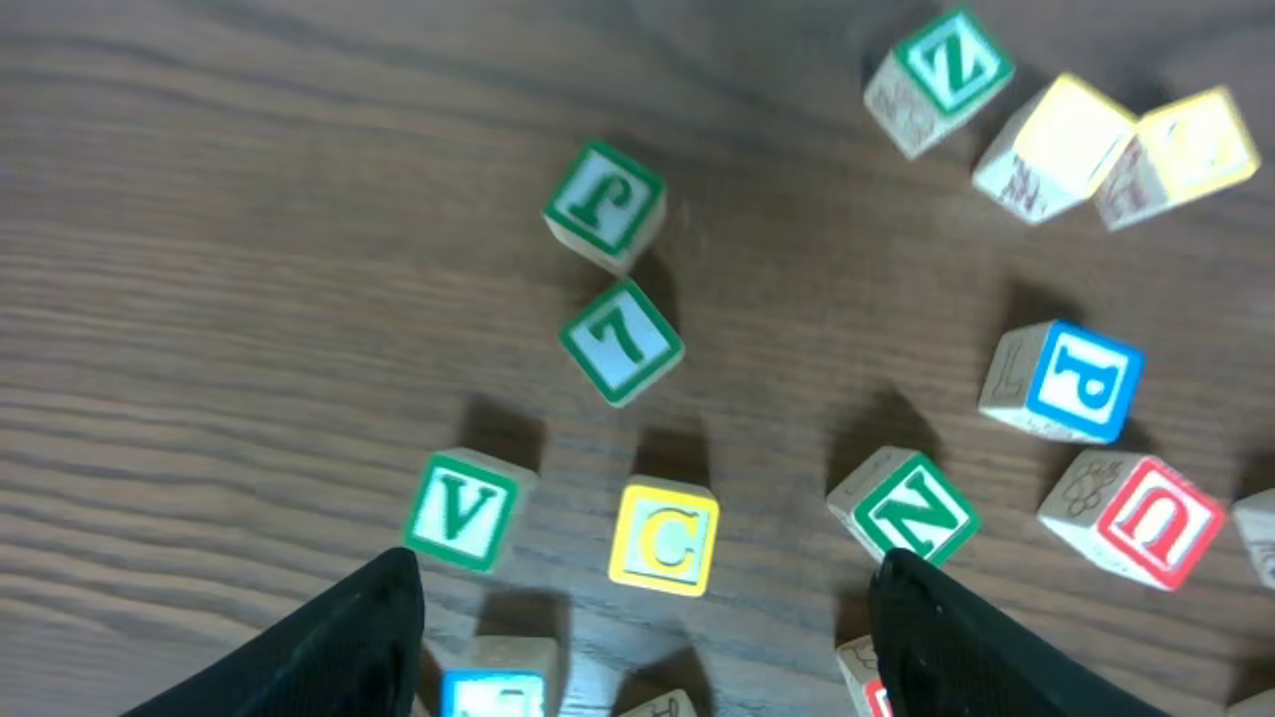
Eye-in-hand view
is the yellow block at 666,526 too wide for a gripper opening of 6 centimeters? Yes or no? no
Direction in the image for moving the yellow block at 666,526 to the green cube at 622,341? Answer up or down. up
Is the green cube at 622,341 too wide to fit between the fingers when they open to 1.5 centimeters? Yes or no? yes
